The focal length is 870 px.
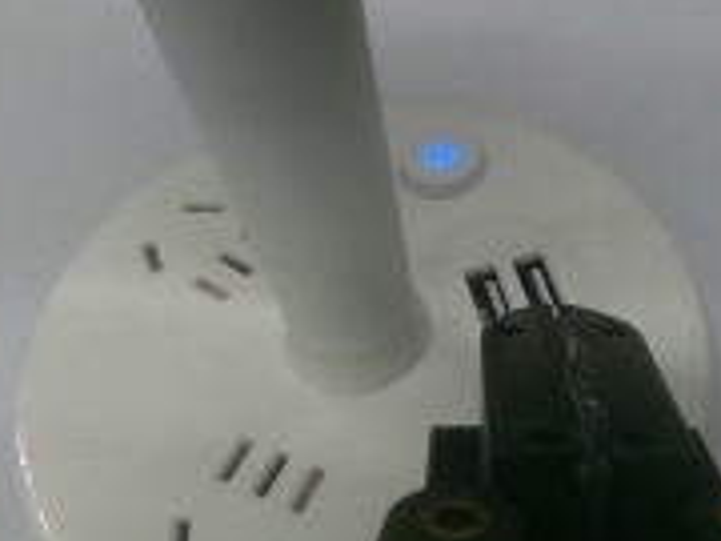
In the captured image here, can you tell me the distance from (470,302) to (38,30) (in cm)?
17.4

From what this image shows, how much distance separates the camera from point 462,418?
13.4 cm

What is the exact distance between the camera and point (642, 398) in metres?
0.084

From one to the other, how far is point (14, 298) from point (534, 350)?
14.2 centimetres

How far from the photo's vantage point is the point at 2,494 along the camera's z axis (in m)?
0.172

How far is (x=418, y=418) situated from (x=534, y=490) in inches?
2.35

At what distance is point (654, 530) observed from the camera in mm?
74

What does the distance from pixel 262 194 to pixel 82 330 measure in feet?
0.205

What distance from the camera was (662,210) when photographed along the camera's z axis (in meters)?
0.192

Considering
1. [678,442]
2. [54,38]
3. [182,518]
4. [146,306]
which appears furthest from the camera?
[54,38]

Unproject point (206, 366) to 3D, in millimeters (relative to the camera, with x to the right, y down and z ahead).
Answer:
(-25, 16, 148)

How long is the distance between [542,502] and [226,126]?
0.055 metres

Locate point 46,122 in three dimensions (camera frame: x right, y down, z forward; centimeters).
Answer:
(-7.9, -3.7, 23.8)

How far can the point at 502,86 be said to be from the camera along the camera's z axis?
0.222 m

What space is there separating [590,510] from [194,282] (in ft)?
0.325

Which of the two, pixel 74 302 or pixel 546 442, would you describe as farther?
pixel 74 302

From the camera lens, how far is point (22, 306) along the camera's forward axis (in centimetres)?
20.1

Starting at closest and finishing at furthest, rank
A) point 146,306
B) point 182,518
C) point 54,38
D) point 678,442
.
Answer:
point 678,442
point 182,518
point 146,306
point 54,38

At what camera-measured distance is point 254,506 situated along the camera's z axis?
13.1 centimetres

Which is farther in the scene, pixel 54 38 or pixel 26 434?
pixel 54 38

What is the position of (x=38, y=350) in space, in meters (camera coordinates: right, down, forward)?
(-0.055, 0.014, 0.156)

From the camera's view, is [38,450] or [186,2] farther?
[38,450]

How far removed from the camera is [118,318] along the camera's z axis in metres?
0.157
